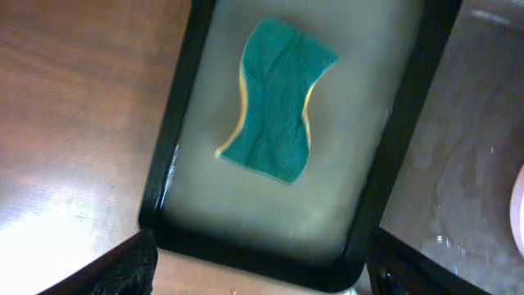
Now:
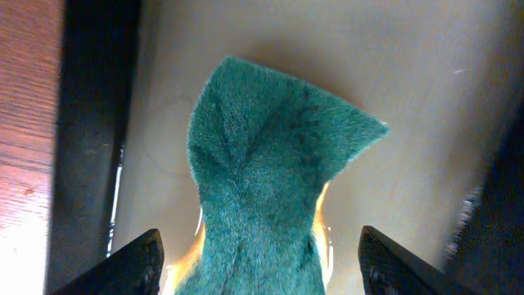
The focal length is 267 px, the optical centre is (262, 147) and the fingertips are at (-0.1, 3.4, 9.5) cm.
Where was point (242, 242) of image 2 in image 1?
[265, 117]
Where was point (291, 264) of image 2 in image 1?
[292, 125]
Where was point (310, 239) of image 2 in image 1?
[301, 118]
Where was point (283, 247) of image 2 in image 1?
[287, 117]
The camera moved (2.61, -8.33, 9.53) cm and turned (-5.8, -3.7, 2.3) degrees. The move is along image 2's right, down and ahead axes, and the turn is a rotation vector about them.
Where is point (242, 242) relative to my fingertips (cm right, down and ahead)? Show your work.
Same point in image 1: (265, 117)
Lens distortion: small
With the camera's turn undone = (265, 117) rotated by (5.8, 3.7, -2.3) degrees = (281, 89)
Shift in y = 89 - 242 = -153 px
Pixels from centre = 89 - 147 = -58 px
Depth = (focal length · move down - pixels from centre · move ahead) / shift = (267 · (-8.33) - (-58) · 9.53) / (-153) = (-2224.11 - (-552.74)) / (-153) = -1671.37 / (-153) = 10.9 cm
Right of the camera = (x - centre x) · depth / focal length = (242 - 262) · 10.9 / 267 = -0.8 cm
Down from the camera = (y - centre y) · depth / focal length = (242 - 147) · 10.9 / 267 = 3.9 cm
Offset = (right, down, depth) - fingertips = (-0.8, 3.9, 10.9) - (-0.1, 3.4, 9.5) = (-0.7, 0.5, 1.4) cm
Is that point where the fingertips would close? maybe
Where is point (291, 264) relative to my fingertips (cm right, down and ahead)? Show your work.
Same point in image 1: (292, 125)
Lens distortion: small
With the camera's turn undone = (292, 125) rotated by (5.8, 3.7, -2.3) degrees = (309, 96)
Shift in y = 96 - 264 = -168 px
Pixels from centre = 96 - 147 = -51 px
Depth = (focal length · move down - pixels from centre · move ahead) / shift = (267 · (-8.33) - (-51) · 9.53) / (-168) = (-2224.11 - (-486.03)) / (-168) = -1738.08 / (-168) = 10.3 cm
Right of the camera = (x - centre x) · depth / focal length = (291 - 262) · 10.3 / 267 = 1.1 cm
Down from the camera = (y - centre y) · depth / focal length = (264 - 147) · 10.3 / 267 = 4.5 cm
Offset = (right, down, depth) - fingertips = (1.1, 4.5, 10.3) - (-0.1, 3.4, 9.5) = (1.2, 1.1, 0.8) cm
Is that point where the fingertips would close? maybe
